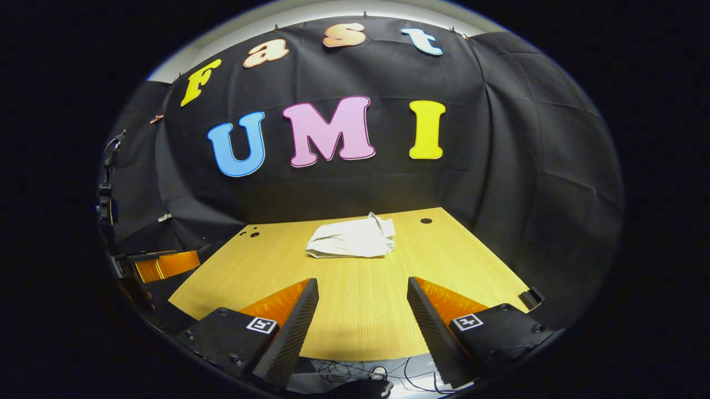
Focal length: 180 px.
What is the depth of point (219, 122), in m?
0.542
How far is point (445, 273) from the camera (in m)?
0.436
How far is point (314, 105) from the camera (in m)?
0.594
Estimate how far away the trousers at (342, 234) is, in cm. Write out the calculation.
Actual size ~ 30.1 cm
Edges: (312, 235), (395, 234)
Size in the image = sqrt((395 - 312)**2 + (235 - 234)**2) = 83 px
Distance = focal length * actual size / size in the image = 180 * 30.1 / 83 = 65.3 cm
